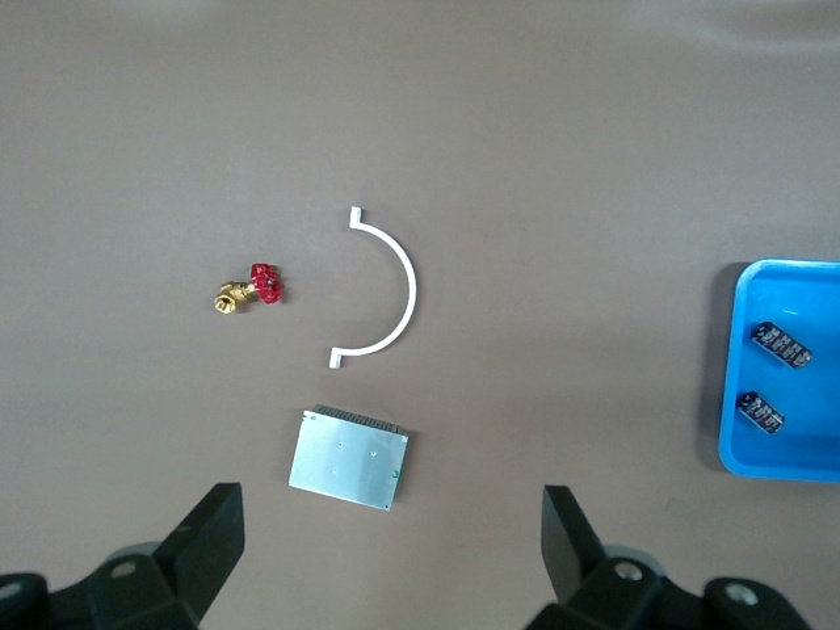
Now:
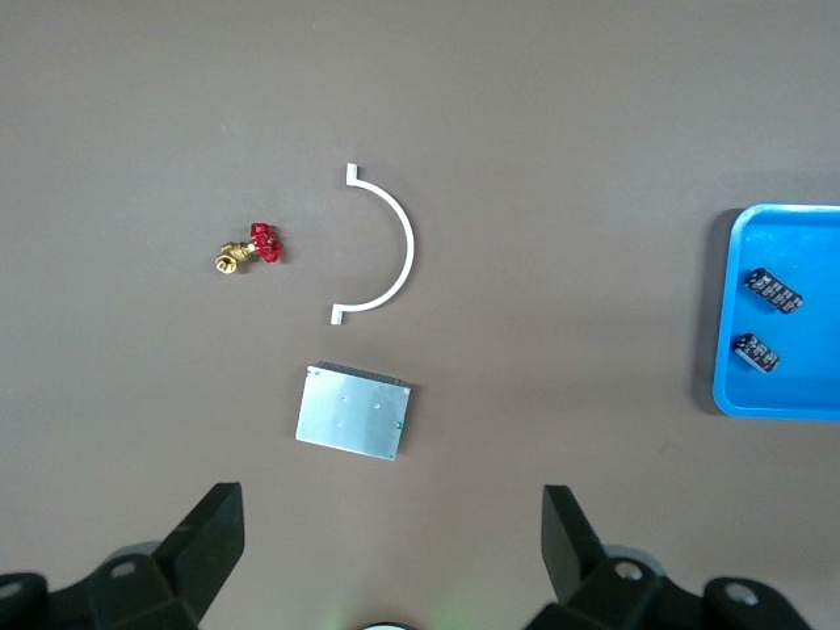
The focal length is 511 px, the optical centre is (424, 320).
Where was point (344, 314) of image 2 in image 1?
[343, 358]
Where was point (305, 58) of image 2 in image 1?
[313, 101]
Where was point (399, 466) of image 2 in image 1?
[394, 516]
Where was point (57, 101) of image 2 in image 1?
[64, 137]
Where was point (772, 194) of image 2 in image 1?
[778, 249]
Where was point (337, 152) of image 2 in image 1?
[342, 195]
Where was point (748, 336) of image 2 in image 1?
[753, 395]
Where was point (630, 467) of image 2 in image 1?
[633, 523]
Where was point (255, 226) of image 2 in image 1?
[256, 266]
